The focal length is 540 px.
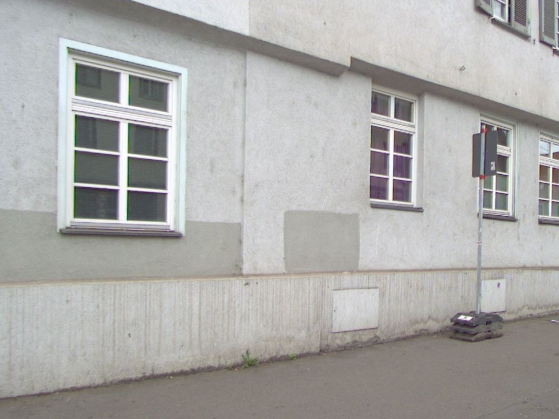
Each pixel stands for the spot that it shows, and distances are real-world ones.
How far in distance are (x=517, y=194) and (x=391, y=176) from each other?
3200 mm

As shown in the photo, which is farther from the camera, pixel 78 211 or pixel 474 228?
pixel 474 228

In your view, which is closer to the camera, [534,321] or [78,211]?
[78,211]

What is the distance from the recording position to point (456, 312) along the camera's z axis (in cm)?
802

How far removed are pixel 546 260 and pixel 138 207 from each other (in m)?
7.83

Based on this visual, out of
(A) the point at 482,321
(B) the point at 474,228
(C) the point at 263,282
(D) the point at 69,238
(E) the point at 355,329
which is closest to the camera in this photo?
(D) the point at 69,238

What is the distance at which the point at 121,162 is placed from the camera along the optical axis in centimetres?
549

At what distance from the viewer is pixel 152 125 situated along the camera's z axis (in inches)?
226

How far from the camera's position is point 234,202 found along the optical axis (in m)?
6.09

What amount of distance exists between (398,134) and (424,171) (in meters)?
0.68

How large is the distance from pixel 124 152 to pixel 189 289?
4.76ft

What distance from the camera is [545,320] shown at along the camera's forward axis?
8.97 m

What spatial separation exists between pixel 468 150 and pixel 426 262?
6.56 feet

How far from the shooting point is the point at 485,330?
24.3 ft

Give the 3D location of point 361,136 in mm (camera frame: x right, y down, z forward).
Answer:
(1106, -932, 7202)

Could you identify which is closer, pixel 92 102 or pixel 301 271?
pixel 92 102

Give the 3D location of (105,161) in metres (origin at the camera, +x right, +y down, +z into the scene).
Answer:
(-1.66, -0.44, 5.41)

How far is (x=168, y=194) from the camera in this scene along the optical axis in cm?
576

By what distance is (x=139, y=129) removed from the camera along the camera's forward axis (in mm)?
5608

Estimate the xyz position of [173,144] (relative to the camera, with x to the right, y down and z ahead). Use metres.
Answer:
(-1.09, -0.64, 5.80)

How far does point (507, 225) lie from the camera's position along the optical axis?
30.1 feet

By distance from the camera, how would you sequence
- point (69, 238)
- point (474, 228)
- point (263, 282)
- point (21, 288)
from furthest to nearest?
point (474, 228) > point (263, 282) > point (69, 238) > point (21, 288)

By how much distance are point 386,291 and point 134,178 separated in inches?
142
